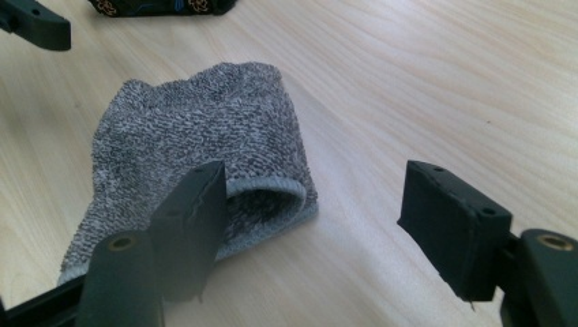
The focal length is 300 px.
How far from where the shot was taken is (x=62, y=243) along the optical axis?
7.32 inches

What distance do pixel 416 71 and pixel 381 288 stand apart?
144 mm

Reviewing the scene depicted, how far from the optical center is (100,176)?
0.513ft

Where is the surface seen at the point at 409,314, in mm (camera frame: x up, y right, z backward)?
(-75, 60, -146)

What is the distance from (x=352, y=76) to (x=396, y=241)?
0.116 metres

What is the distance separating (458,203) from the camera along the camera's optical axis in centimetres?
7.4

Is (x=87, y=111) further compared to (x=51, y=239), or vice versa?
(x=87, y=111)

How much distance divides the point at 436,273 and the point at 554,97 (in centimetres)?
13.5

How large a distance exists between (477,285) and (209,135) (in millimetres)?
114

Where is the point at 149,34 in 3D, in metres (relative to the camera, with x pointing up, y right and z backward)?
(0.113, -0.122, -0.258)

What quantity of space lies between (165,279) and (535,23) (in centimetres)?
27.5

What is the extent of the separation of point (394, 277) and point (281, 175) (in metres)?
0.082

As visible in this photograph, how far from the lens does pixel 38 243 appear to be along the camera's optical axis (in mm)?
189

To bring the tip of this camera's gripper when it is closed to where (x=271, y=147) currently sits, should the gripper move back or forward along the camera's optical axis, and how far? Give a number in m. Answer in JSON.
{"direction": "forward", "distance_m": 0.029}

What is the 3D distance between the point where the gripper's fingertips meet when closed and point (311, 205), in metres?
0.056

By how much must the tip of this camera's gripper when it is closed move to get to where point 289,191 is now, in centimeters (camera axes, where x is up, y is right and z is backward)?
(-0.6, -0.8, -2.4)

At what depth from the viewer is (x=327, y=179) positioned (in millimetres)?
181

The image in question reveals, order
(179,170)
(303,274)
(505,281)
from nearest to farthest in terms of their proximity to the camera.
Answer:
(505,281), (179,170), (303,274)

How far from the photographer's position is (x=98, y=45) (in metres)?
0.261

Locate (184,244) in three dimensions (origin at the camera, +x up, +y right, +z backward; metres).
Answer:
(-0.019, -0.024, -0.068)

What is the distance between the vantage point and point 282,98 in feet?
0.552

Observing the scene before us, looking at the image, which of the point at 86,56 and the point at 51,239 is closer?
the point at 51,239

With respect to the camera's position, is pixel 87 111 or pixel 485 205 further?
pixel 87 111

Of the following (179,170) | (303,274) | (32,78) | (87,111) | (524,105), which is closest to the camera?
(179,170)

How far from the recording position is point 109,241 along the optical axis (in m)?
0.065

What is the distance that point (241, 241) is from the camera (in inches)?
6.15

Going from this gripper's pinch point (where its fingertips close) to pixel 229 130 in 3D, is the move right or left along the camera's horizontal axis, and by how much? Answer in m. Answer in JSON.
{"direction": "left", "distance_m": 0.036}
